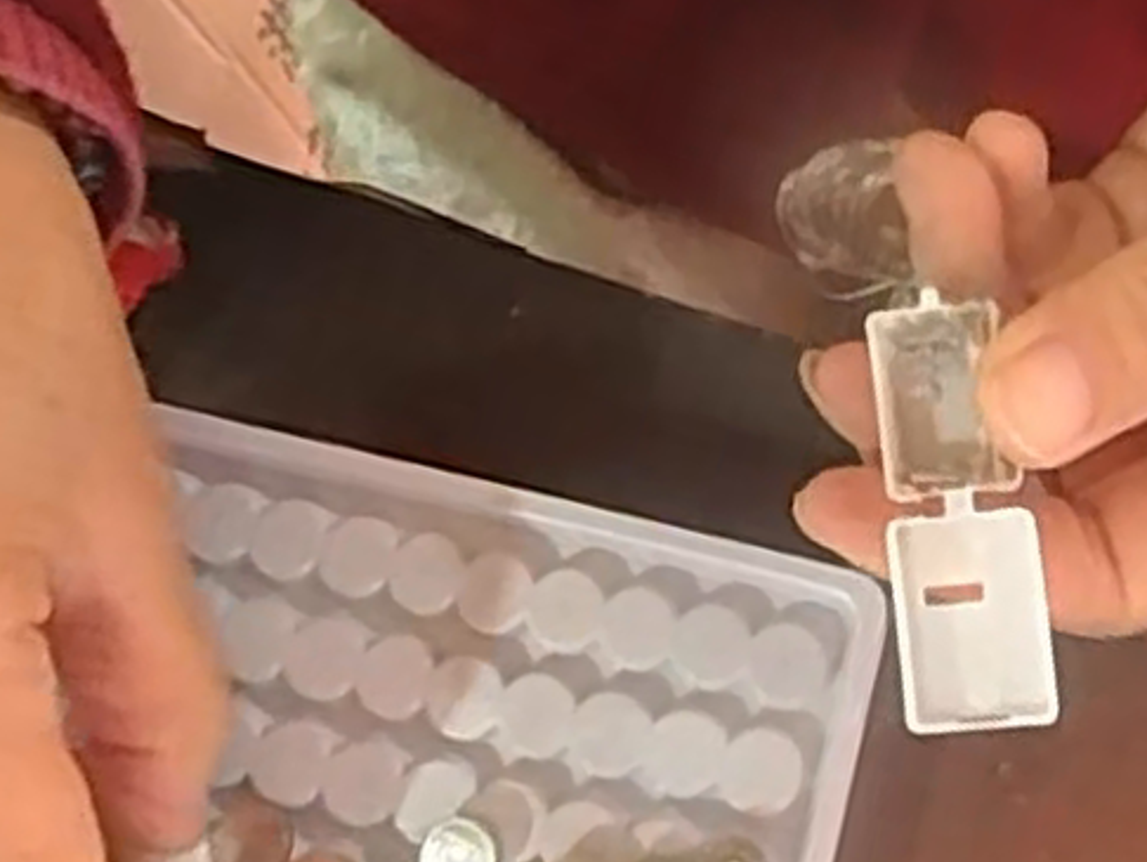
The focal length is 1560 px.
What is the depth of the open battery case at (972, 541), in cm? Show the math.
Edges: (933, 294), (984, 733)
Actual size: about 5.9 cm
Size in pixels = sqrt((984 - 933)^2 + (733 - 294)^2) = 442 px
Distance from the camera = focal length * actual size / size in pixels = 1560 * 5.9 / 442 = 20.8 cm
